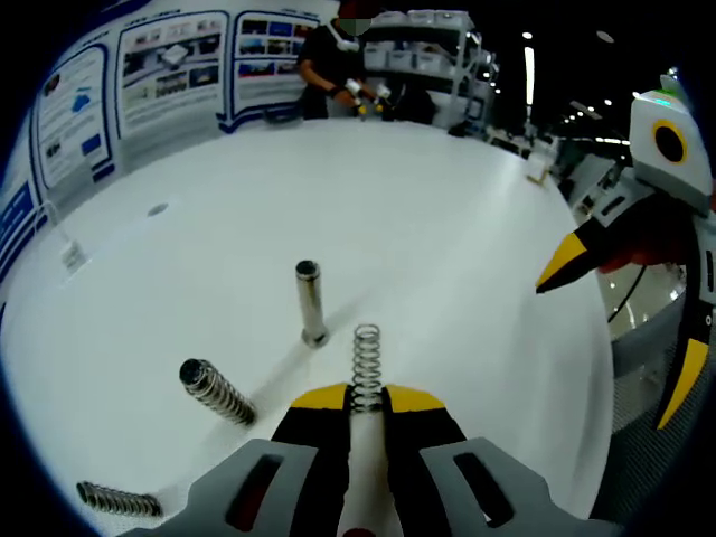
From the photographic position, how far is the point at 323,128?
785mm

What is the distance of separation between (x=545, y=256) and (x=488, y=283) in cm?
14.0

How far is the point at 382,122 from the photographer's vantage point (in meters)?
1.086

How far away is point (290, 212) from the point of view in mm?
256

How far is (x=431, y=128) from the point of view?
1.222 meters

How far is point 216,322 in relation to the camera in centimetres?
14.1

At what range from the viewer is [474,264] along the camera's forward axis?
0.704 ft

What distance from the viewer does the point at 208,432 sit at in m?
0.087

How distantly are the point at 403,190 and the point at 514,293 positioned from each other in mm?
215

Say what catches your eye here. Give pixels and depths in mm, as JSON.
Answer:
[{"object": "bare upright grey metal pin", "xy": [310, 301], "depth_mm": 113}, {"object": "small steel coil spring", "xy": [367, 354], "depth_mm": 137}]

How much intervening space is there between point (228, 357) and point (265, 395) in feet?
0.116

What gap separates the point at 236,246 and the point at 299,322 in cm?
11.1

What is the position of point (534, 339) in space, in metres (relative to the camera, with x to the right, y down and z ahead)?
(0.139, 0.053, 0.150)

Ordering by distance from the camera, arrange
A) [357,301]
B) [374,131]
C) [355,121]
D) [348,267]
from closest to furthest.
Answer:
[357,301] < [348,267] < [374,131] < [355,121]

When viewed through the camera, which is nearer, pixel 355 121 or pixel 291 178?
pixel 291 178

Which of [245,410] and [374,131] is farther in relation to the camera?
[374,131]

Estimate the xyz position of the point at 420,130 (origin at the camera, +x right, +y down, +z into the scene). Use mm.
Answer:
(295, -725, 1017)

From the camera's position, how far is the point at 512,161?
0.837 m
